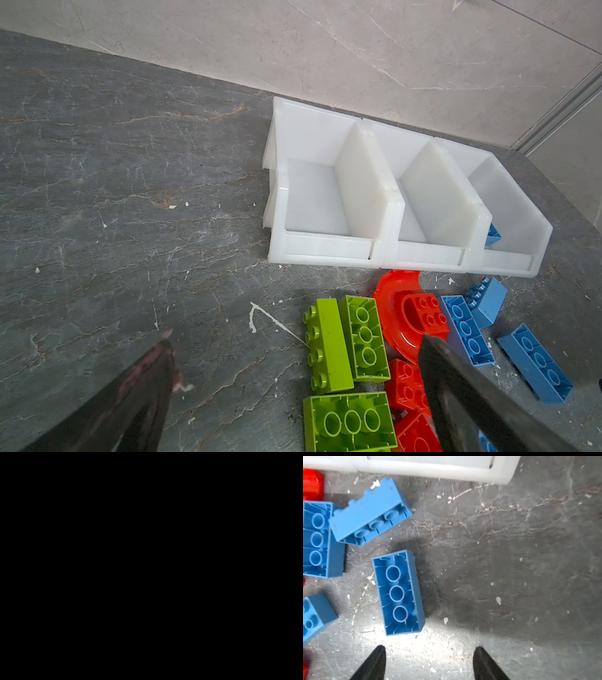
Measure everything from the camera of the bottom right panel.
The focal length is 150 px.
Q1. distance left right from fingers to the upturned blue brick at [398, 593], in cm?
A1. Left by 2.6 cm.

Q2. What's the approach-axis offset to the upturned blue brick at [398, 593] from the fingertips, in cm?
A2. 4.5 cm.

